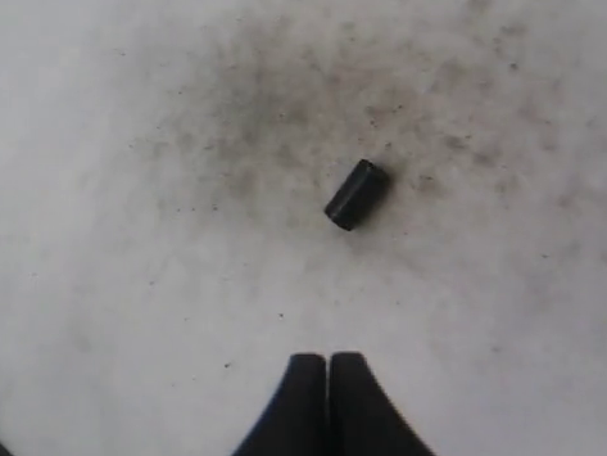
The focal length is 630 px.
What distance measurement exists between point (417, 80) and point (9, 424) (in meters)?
0.374

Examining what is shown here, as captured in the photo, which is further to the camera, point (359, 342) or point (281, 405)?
point (359, 342)

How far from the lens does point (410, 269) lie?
309 millimetres

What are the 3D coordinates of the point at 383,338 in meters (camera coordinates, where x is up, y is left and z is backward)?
(-0.055, -0.040, -0.312)

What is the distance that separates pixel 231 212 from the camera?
37.4 cm

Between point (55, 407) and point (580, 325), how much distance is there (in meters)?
0.344

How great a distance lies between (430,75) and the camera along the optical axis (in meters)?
0.316

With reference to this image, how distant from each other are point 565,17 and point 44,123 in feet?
1.214

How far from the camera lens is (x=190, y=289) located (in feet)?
1.261

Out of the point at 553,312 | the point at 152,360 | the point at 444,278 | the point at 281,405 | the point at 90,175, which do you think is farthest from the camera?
the point at 90,175

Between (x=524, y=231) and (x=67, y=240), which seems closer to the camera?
(x=524, y=231)

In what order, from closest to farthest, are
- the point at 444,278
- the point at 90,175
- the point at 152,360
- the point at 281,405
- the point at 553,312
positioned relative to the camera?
1. the point at 281,405
2. the point at 553,312
3. the point at 444,278
4. the point at 152,360
5. the point at 90,175

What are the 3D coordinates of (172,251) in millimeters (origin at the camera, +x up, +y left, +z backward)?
(-14, 81, -396)

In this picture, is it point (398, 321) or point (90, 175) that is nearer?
point (398, 321)

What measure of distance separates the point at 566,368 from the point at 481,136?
0.364 ft

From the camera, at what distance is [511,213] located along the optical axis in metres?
0.285

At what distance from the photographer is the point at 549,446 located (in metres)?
0.265

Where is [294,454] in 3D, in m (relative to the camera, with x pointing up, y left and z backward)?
(-0.029, 0.001, -0.081)

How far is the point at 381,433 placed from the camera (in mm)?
87

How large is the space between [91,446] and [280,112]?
0.808 feet

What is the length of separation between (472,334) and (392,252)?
0.185 feet

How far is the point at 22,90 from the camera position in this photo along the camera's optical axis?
0.500 meters

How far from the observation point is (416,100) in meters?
0.318
